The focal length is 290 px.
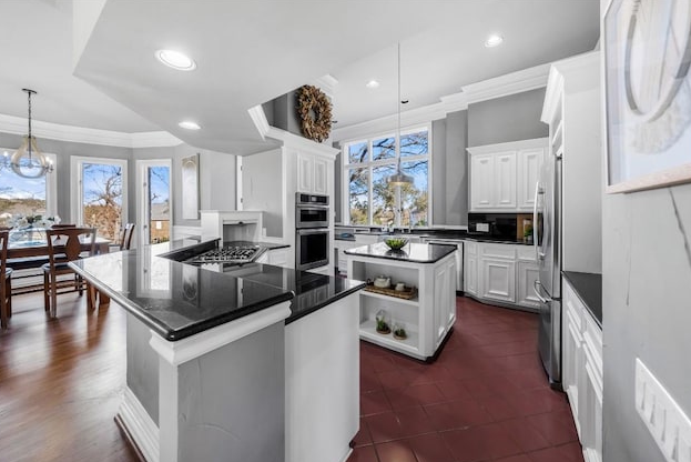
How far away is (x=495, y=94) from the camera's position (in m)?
4.20

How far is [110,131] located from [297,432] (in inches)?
275

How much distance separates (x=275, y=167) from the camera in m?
3.70

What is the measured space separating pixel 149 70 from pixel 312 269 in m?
2.76

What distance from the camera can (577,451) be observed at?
5.02 feet

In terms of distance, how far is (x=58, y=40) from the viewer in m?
2.88

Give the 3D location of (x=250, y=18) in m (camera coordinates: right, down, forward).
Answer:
(-0.42, -0.92, 1.26)

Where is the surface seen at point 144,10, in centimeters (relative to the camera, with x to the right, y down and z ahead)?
(-84, -92, 120)

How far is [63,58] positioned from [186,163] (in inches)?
101

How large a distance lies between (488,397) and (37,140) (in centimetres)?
774

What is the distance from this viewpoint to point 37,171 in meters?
4.33

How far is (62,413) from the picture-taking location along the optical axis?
1.78m

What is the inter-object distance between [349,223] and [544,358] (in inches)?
187

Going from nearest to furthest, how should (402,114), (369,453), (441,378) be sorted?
1. (369,453)
2. (441,378)
3. (402,114)

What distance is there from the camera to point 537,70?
12.4 feet

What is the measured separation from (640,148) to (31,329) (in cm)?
481

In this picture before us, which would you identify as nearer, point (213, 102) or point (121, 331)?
point (213, 102)

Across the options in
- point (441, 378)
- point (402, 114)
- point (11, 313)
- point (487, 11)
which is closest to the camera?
point (441, 378)

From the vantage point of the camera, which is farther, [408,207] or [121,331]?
[408,207]

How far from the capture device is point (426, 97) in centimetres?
475

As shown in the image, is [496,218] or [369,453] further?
[496,218]

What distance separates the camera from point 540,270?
2.47 meters

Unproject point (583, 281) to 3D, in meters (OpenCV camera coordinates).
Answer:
(1.41, 0.30, 1.68)
